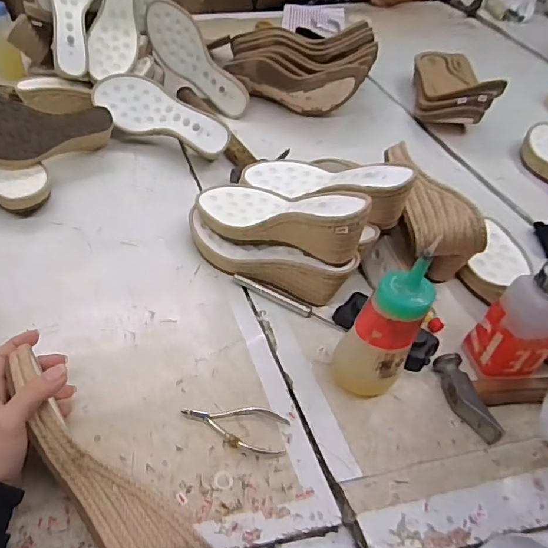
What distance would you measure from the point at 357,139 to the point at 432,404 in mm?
514

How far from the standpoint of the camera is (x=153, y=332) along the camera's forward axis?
0.482 metres

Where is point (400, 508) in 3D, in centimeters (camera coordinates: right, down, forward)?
(10.9, 20.8, 39.2)

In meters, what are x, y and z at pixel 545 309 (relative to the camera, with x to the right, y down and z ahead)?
(0.237, 0.040, 0.465)

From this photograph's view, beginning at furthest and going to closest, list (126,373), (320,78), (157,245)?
(320,78), (157,245), (126,373)

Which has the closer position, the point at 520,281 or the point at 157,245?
the point at 520,281

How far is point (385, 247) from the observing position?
587mm

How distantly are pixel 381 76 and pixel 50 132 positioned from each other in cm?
67.8

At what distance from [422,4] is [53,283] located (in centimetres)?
134.8

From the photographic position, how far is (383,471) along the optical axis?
416 millimetres

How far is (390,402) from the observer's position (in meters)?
0.475

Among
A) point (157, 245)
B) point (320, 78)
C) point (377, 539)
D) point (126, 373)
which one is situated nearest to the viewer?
point (377, 539)

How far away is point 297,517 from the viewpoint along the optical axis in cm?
36.7

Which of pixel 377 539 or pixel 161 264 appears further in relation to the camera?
pixel 161 264

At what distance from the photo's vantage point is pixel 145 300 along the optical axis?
0.513m

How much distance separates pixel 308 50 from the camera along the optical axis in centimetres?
95.0

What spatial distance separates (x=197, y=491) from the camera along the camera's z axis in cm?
36.1

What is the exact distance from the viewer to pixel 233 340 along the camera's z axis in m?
0.496

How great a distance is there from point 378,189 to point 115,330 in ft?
1.047

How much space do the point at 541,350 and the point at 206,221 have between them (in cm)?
38.2

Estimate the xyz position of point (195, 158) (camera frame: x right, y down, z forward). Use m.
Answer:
(-0.134, -0.178, 0.759)

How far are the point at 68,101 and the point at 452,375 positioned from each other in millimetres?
673

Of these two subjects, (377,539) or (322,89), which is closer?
(377,539)
